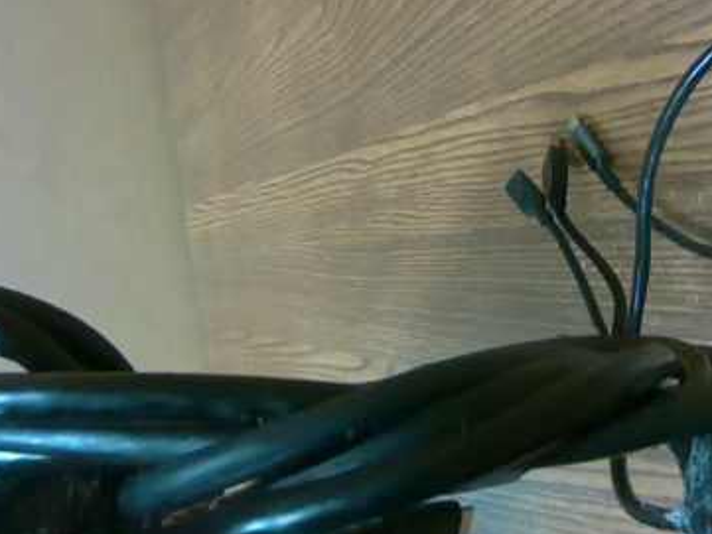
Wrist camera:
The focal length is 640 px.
- how far is the small plug seen at x=523, y=192 away from the gripper tips
[inches]
- about 10.2 inches
